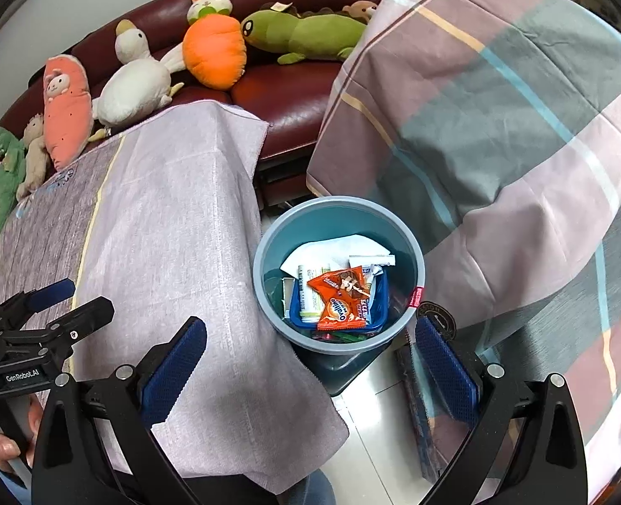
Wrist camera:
What's the distance to point 232,122 from the camera position, in centimetres?
54.5
Given point 213,425 and point 370,64, return the one closer to the camera.
point 213,425
I'm wondering how far point 253,134 is from point 232,122. I need it in centimetres.
6.4
What's the camera's distance to point 505,248, in centimetres?
21.8
Order point 253,134 and point 454,112 by distance to the camera: which is closest?
point 454,112
what is distance of point 201,199 to the camera
I need it in centimetres.
33.0
In three-dimensional space, how far apart are point 201,199 and point 213,425, in centimetres?
28.2
